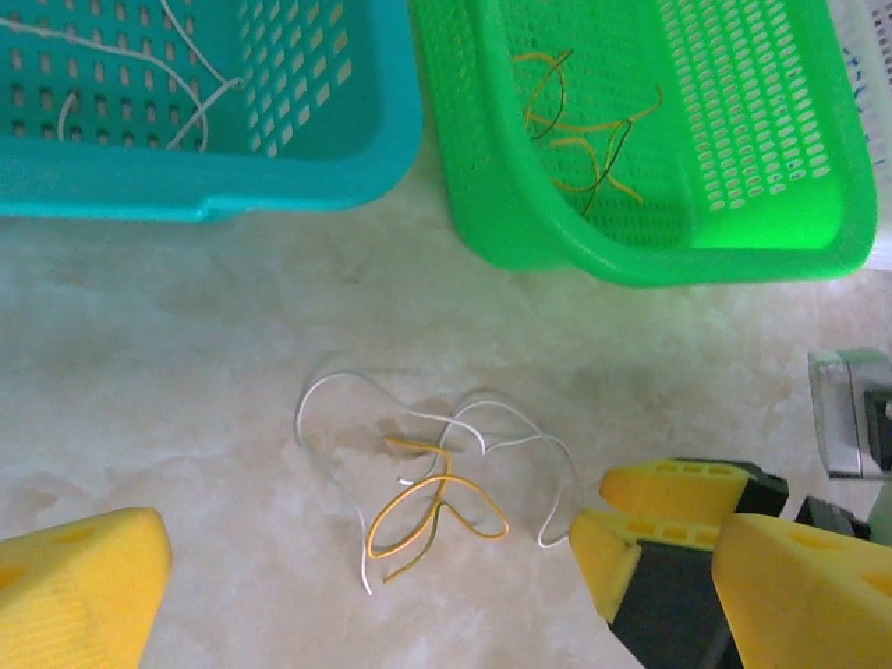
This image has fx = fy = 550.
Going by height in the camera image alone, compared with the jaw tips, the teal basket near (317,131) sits higher.
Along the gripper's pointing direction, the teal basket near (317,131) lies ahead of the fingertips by 5 in.
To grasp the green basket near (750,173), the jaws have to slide right.
